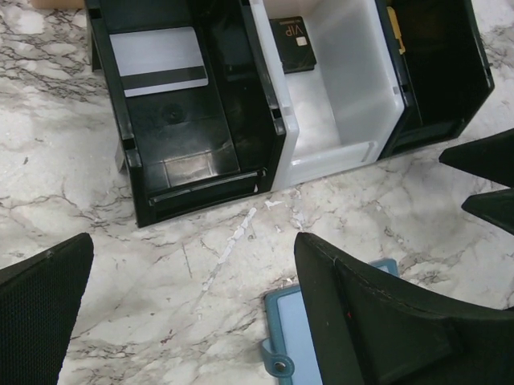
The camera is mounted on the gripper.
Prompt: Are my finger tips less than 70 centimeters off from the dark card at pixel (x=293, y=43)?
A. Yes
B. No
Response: A

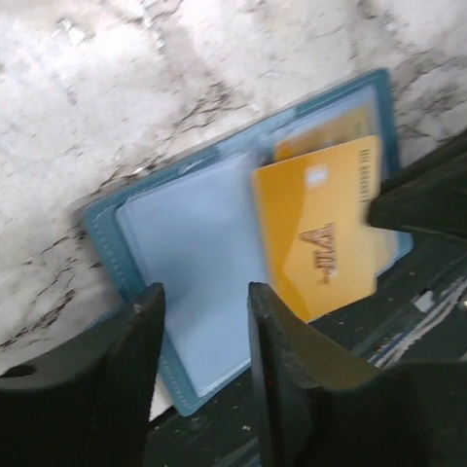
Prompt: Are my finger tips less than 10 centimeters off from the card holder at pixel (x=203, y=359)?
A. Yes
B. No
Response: A

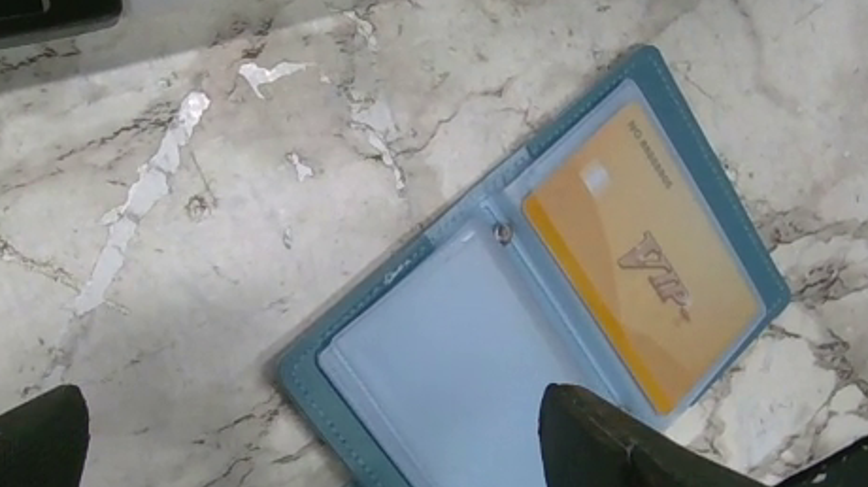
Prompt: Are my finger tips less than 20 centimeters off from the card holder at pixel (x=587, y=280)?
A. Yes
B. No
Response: A

